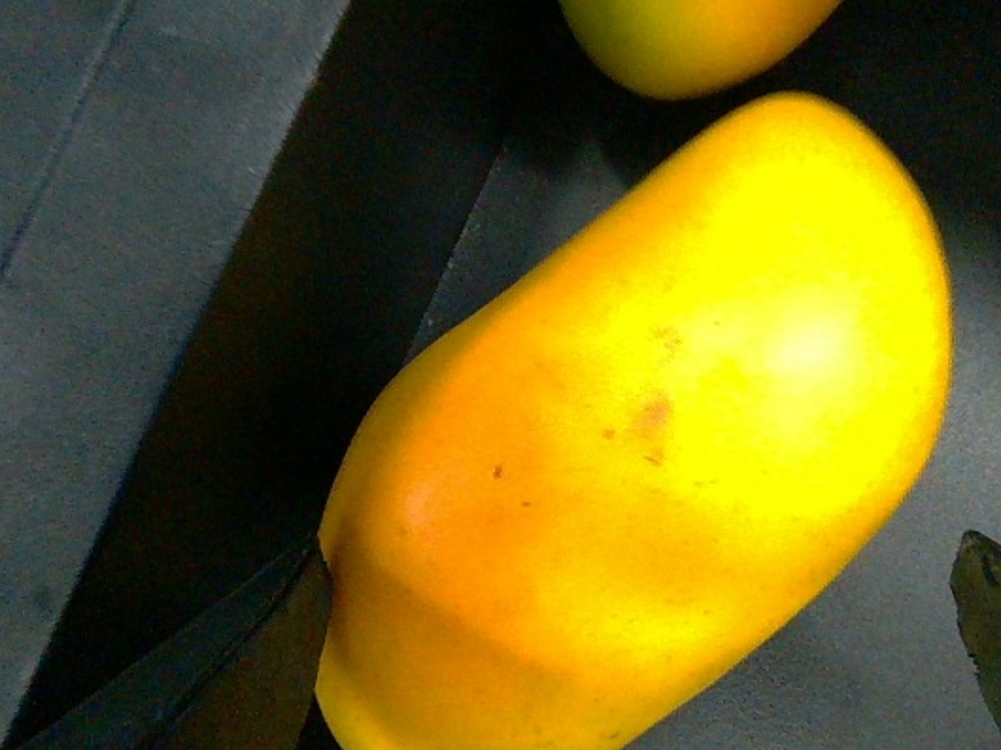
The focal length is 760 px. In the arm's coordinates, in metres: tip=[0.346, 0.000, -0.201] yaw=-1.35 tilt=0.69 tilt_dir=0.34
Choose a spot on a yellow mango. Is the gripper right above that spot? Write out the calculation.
Yellow mango: pixel (609, 482)
Spot straight below the gripper: (624, 555)
Offset right in the picture: about -0.001 m
Offset up in the picture: about 0.008 m
Picture right, in the arm's axes = (cos(yaw), sin(yaw)) = (cos(-1.35), sin(-1.35)) = (0.219, -0.976)
Picture up, in the arm's axes = (-sin(yaw), cos(yaw)) = (0.976, 0.219)
Move = offset right * picture right + offset up * picture up = -0.001 * (0.219, -0.976) + 0.008 * (0.976, 0.219) = (0.008, 0.003) m
Goal = tip + move = (0.346, 0.000) + (0.008, 0.003) = (0.354, 0.003) m
Distance to move = sqrt(0.008^2 + 0.003^2) = 0.009 m
Lined up (within 0.02 m)? 0.009 < 0.02, so yes
